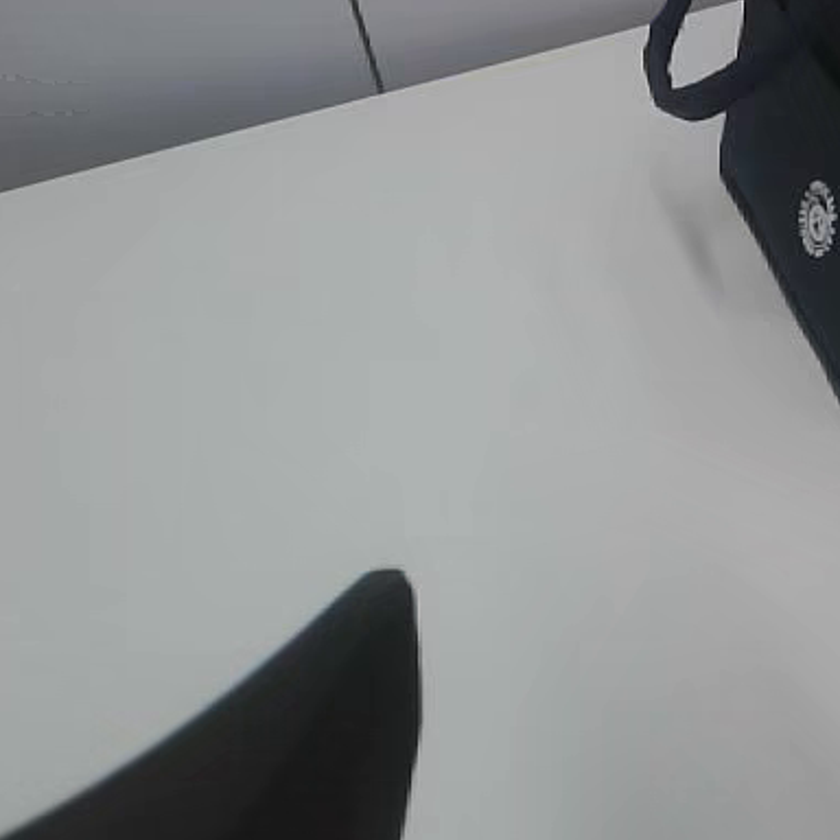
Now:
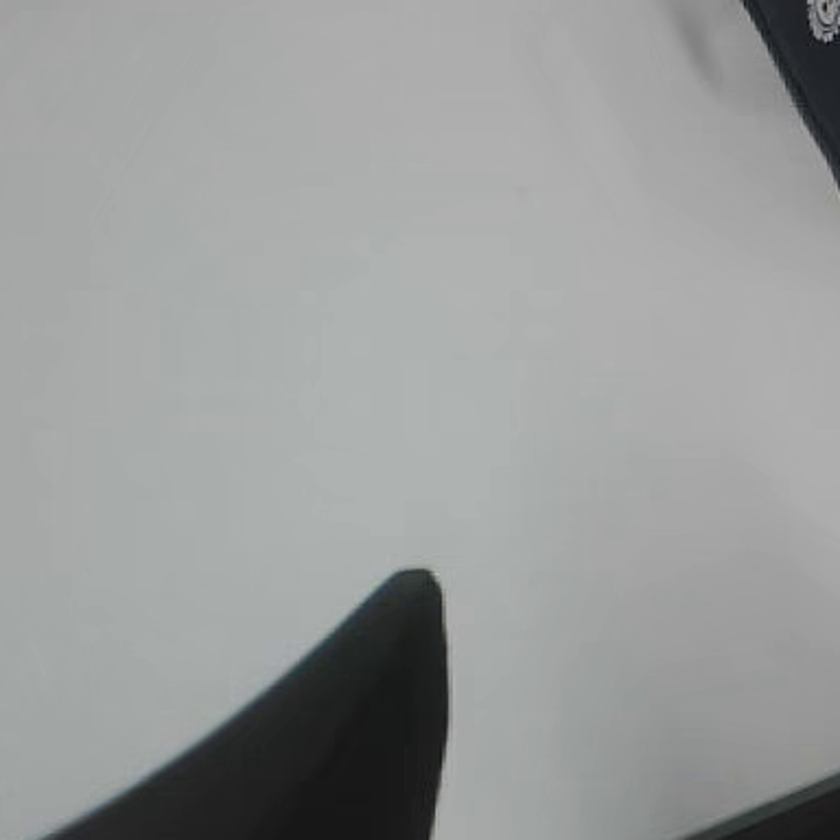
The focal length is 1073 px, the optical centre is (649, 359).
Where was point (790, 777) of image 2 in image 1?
out of view
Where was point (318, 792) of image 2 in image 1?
on the gripper
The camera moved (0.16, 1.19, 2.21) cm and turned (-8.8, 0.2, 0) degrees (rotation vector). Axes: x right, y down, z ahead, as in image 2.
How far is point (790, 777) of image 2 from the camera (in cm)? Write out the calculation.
In image 1: out of view, so can't triangulate
Estimated depth ≈ 32.4 cm
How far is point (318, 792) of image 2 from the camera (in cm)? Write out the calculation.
In image 1: it moves with the camera, so can't triangulate
Estimated depth ≈ 8.1 cm
